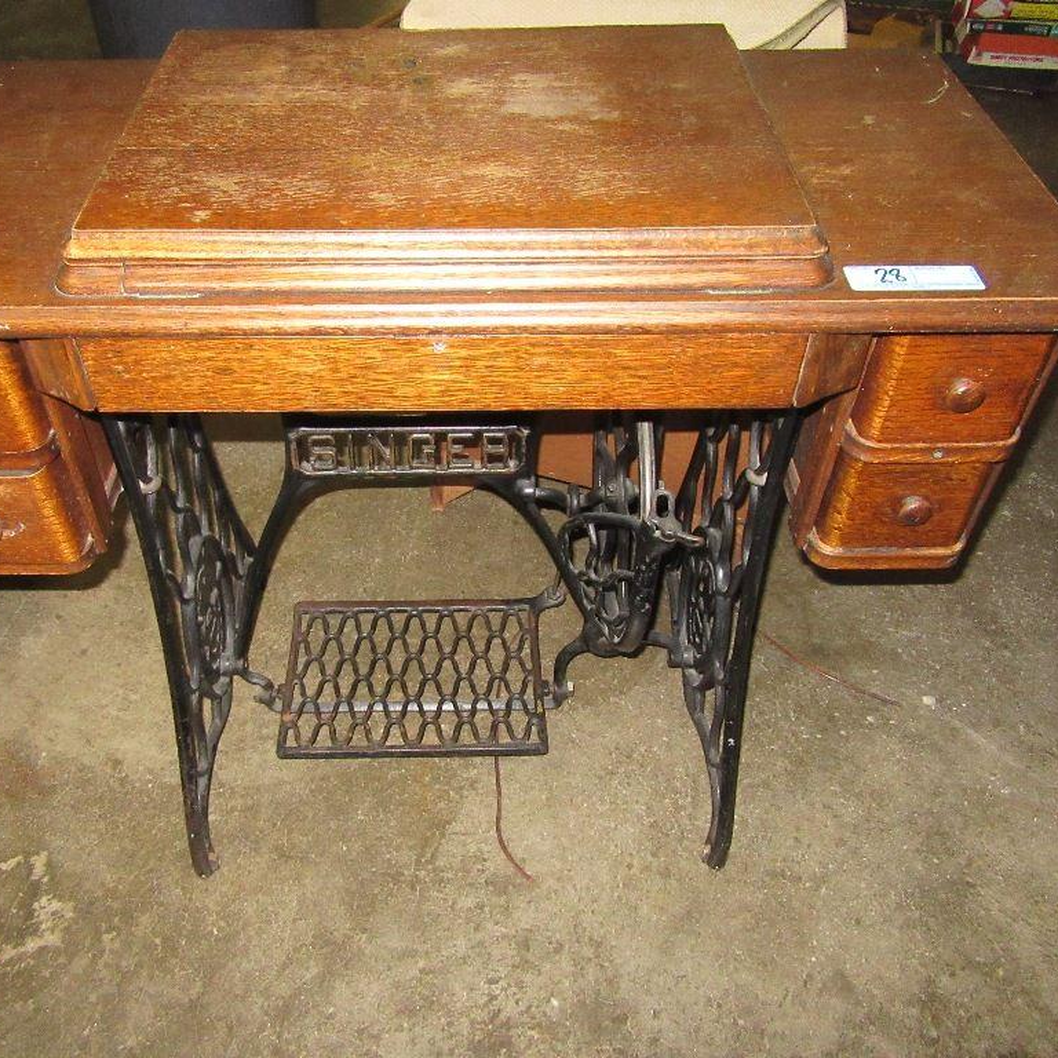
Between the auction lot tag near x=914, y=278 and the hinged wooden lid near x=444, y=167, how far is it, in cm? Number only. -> 32.7
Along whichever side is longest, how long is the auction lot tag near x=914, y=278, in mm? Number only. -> 93
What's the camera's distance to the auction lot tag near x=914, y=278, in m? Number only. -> 0.934
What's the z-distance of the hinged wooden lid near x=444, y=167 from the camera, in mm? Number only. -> 984
